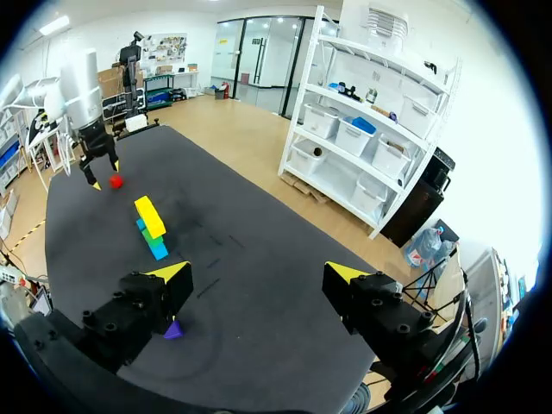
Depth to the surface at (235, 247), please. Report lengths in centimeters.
The camera is 38.9 cm from the surface at (235, 247).
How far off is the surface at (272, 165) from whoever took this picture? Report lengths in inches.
It's 78.7 in away.
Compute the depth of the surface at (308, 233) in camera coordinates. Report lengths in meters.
It's roughly 0.452 m from the lens.
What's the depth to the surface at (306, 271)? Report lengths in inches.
Its depth is about 14.7 in.
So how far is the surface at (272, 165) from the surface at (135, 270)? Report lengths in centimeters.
Around 182.8 cm, point to point.
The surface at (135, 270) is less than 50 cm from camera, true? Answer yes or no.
Yes
